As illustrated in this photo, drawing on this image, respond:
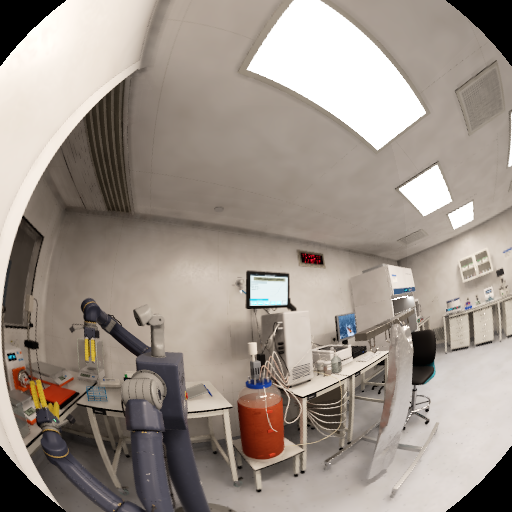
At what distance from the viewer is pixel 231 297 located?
6.887 ft

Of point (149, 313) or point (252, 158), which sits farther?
point (252, 158)

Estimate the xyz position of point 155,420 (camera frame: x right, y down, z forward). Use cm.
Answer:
(-28.0, 45.8, 34.1)

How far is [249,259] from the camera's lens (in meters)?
2.37

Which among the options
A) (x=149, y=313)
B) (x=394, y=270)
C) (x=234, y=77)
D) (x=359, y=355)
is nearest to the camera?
(x=149, y=313)

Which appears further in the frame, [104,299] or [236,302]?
[236,302]

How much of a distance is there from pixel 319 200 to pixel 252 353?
1.61 meters

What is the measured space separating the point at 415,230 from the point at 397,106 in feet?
9.22

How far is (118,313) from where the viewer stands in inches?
58.58

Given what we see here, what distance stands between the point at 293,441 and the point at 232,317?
5.552 feet

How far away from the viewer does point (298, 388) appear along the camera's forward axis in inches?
51.83

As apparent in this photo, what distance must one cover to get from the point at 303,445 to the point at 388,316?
2.18 meters

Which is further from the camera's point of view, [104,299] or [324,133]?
[104,299]

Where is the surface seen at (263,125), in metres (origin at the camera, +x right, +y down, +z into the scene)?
(0.049, -0.856, 1.058)

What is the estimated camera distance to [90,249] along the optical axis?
1513 millimetres

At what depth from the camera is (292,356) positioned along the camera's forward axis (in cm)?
144.9

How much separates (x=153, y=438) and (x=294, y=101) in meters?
1.62

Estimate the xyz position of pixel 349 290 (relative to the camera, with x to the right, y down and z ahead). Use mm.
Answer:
(1651, 609, 3080)

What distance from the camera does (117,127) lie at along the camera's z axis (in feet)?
2.77

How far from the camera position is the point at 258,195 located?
1.80m

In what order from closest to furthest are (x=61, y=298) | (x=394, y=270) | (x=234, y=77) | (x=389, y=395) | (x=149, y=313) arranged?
(x=149, y=313), (x=234, y=77), (x=389, y=395), (x=61, y=298), (x=394, y=270)

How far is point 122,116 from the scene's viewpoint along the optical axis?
2.570ft

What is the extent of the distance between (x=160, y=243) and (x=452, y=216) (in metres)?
4.58
